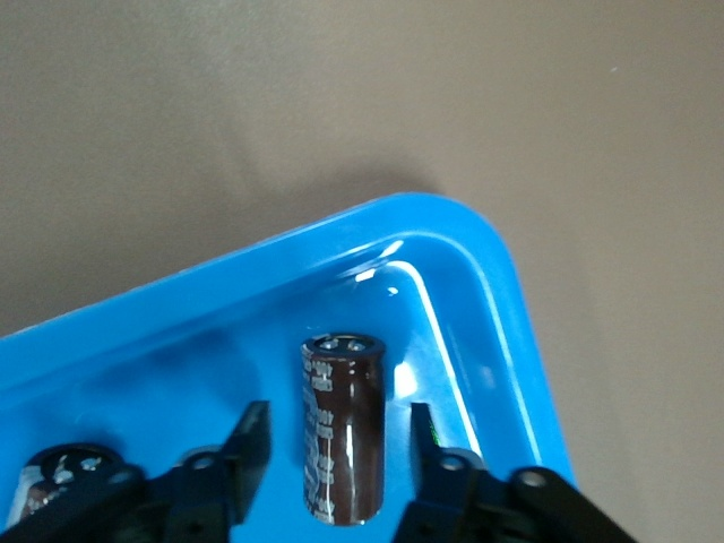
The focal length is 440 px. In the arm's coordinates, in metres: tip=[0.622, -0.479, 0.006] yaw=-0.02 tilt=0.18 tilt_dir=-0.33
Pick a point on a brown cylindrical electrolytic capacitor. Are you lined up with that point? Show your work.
Brown cylindrical electrolytic capacitor: pixel (342, 436)
Going straight down, the gripper lands at: (338, 442)
Offset right in the image ≈ 0.000 m
Offset up in the image ≈ 0.015 m
Image right, in the arm's axes = (cos(yaw), sin(yaw)) = (cos(-0.02), sin(-0.02)) = (1.000, -0.020)
Image up, in the arm's axes = (-sin(yaw), cos(yaw)) = (0.020, 1.000)
Move = offset right × image right + offset up × image up = 0.000 × (1.000, -0.020) + 0.015 × (0.020, 1.000) = (0.000, 0.015) m
Goal = tip + move = (0.622, -0.479) + (0.000, 0.015) = (0.622, -0.464) m
Length of the move = √(0.000² + 0.015²) = 0.015 m
Lined up (within 0.02 m)? 0.015 < 0.02, so yes
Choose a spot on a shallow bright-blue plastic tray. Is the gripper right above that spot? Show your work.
Shallow bright-blue plastic tray: pixel (498, 294)
Going straight down, the gripper lands at: (338, 442)
Offset right in the image ≈ 0.051 m
Offset up in the image ≈ 0.059 m
Image right, in the arm's axes = (cos(yaw), sin(yaw)) = (cos(-0.02), sin(-0.02)) = (1.000, -0.020)
Image up, in the arm's axes = (-sin(yaw), cos(yaw)) = (0.020, 1.000)
Move = offset right × image right + offset up × image up = 0.051 × (1.000, -0.020) + 0.059 × (0.020, 1.000) = (0.052, 0.058) m
Goal = tip + move = (0.622, -0.479) + (0.052, 0.058) = (0.674, -0.421) m
Length of the move = √(0.052² + 0.058²) = 0.078 m
Lined up (within 0.02 m)? 0.078 ≥ 0.02, so no
